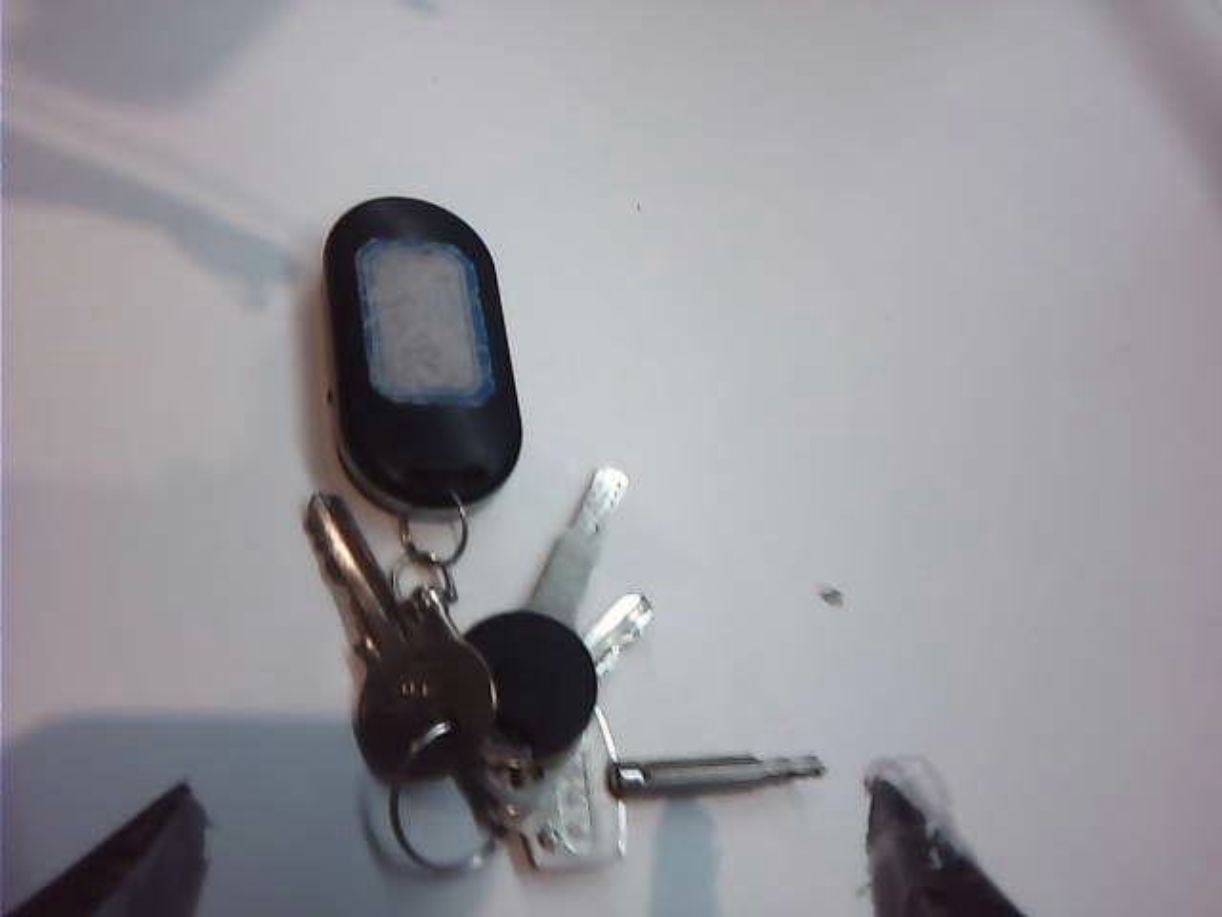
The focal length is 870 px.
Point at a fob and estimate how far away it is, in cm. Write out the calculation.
Pixel: (422, 383)
Edges: (334, 362), (506, 341)
Apparent span = √((506 - 334)² + (362 - 341)²) = 173 px
Physical span ≈ 3.4 cm
Depth = focal length · physical span / apparent span = 870 · 3.4 / 173 = 17.1 cm
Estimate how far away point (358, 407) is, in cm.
15.9
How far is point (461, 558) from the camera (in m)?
0.167
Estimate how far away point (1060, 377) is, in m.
0.273
